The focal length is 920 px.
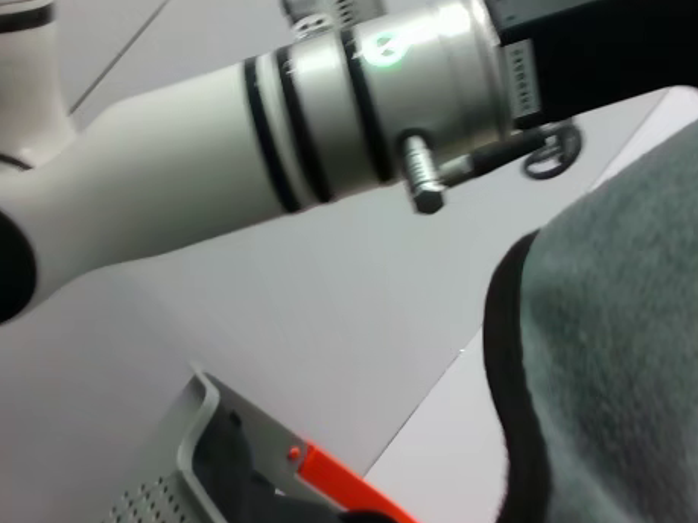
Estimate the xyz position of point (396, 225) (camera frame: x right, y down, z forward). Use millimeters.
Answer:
(41, -31, 789)

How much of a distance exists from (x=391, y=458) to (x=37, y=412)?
30.8 centimetres

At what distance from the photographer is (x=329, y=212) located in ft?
2.482

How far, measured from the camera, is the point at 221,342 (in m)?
0.743

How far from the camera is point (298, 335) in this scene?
0.773 metres

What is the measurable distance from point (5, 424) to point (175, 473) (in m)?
0.251

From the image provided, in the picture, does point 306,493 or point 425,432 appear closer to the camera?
point 306,493

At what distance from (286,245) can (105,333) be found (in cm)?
15.6

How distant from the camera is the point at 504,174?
0.826 m

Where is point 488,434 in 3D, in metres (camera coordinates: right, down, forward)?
(0.117, 0.144, 0.774)

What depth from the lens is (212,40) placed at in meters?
0.676

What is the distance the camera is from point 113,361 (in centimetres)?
70.6

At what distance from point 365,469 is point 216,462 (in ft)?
1.192

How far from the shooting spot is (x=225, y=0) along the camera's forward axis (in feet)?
2.207

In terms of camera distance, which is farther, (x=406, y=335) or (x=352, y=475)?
(x=406, y=335)

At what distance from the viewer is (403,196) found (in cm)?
78.5

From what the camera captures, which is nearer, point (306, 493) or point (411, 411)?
point (306, 493)

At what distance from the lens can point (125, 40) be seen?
0.650 m

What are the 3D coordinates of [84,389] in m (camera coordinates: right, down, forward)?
(-0.198, 0.096, 0.702)

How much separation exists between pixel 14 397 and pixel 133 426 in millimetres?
92

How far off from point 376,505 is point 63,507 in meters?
0.238
